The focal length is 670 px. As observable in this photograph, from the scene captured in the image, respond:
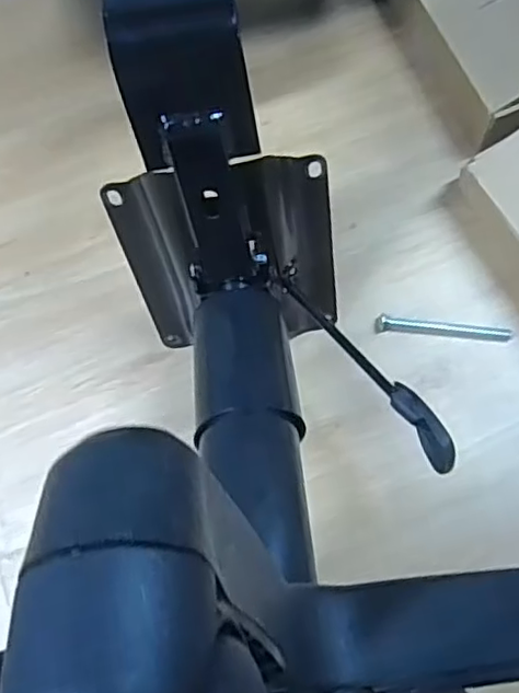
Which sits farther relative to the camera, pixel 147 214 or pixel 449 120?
pixel 449 120

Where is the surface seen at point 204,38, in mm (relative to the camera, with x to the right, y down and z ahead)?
(-31, -177, 374)

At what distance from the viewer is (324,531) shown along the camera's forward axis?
2.005 ft

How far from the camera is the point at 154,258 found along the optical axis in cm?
53.2

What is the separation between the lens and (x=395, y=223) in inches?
25.41

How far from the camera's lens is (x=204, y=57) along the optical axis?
38.1 centimetres

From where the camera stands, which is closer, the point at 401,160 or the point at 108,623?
the point at 108,623

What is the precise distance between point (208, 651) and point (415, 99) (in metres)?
0.67

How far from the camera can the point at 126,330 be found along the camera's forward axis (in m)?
0.66

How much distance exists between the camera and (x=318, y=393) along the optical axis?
608 mm

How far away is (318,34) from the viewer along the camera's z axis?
72.0 cm

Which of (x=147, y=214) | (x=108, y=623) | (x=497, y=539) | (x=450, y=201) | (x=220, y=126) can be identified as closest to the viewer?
(x=108, y=623)

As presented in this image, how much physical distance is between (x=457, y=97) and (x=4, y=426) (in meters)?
0.54

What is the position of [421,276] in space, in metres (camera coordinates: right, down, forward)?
(0.156, -0.068, 0.634)

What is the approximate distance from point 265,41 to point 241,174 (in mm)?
358

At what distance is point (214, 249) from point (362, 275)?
20.4 cm

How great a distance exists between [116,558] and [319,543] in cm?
50.8

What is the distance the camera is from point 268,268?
52.1 centimetres

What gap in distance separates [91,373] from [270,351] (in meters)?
0.23

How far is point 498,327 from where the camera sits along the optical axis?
0.61 metres

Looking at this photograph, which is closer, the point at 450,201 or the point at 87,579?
the point at 87,579

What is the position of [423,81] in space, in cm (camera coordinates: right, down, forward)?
(17.9, -28.9, 69.9)

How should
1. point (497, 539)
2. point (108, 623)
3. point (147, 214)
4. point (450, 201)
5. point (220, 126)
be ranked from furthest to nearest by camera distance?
point (450, 201) → point (497, 539) → point (147, 214) → point (220, 126) → point (108, 623)
